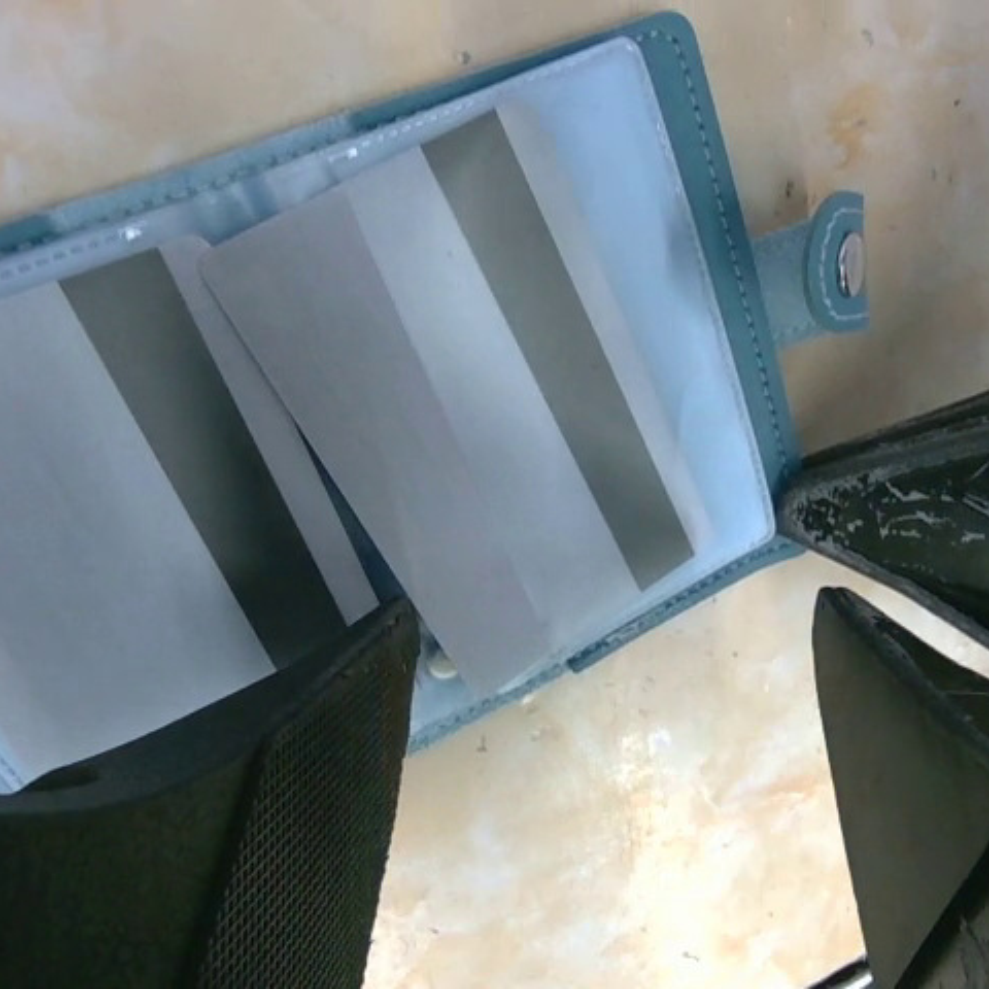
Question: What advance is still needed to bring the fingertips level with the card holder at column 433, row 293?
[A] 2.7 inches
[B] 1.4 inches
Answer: [B] 1.4 inches

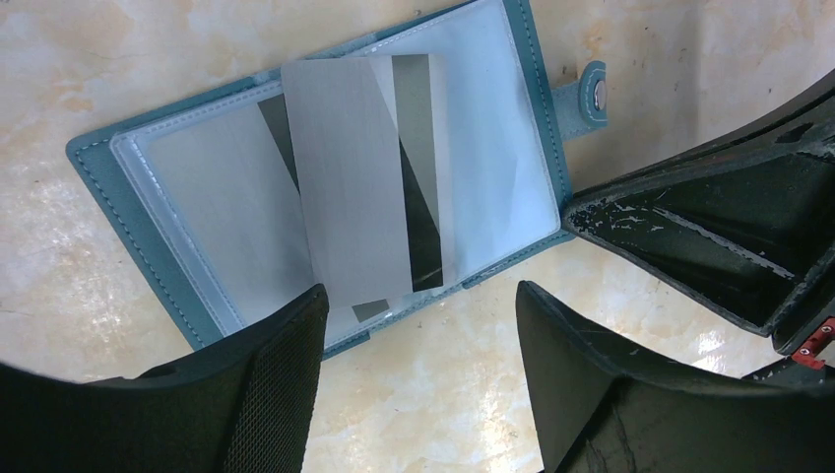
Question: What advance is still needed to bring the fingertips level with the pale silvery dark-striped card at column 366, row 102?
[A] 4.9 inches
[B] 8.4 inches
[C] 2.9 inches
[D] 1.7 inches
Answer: [D] 1.7 inches

